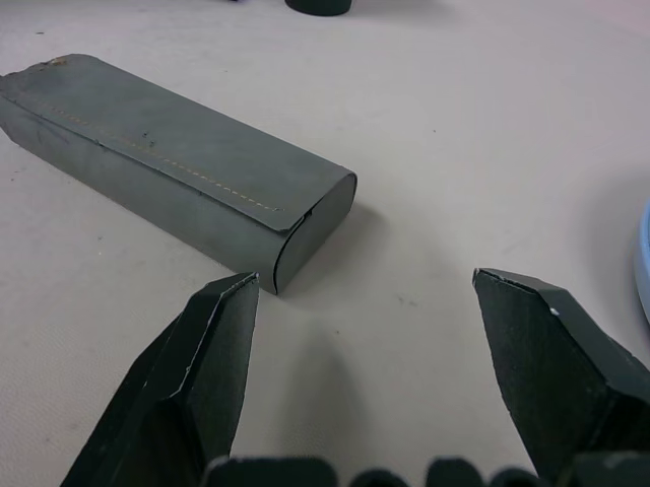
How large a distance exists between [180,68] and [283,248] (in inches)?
6.46

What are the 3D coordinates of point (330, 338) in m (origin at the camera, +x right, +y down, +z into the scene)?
(0.003, 0.030, 0.129)

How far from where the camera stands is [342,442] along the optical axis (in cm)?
10.7

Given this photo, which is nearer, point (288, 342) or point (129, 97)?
point (288, 342)

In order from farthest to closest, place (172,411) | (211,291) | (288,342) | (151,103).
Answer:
(151,103) > (288,342) > (211,291) > (172,411)

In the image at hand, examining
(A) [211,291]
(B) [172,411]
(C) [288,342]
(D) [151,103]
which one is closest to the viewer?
(B) [172,411]

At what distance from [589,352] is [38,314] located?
0.473ft

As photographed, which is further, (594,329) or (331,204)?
(331,204)

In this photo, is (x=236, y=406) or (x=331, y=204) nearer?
(x=236, y=406)

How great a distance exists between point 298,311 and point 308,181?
44 millimetres

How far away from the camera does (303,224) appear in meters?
0.13

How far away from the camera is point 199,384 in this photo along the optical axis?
63 mm

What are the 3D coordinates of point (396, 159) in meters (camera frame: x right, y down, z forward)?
(0.037, -0.041, 0.196)

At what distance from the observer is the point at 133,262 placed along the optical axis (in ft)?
0.46

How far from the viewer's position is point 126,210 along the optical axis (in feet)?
0.52

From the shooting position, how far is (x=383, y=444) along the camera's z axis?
0.11m

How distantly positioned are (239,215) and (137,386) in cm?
7.1

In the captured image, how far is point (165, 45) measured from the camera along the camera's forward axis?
0.809 ft

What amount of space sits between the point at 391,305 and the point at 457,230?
0.168 ft

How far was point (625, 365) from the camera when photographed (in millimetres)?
60

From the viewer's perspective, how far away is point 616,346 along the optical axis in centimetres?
6.3

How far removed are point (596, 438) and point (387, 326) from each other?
7.7 centimetres

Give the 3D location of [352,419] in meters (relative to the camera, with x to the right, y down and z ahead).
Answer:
(0.009, 0.049, 0.112)
